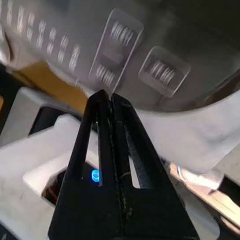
<question>Would you mind estimating how wide the button panel located at 116,49 is?</question>
<answer>It's about 1.9 centimetres across.</answer>
<question>From this vantage point, how far off is the button panel located at 116,49?</question>
<answer>Around 15.3 centimetres.</answer>
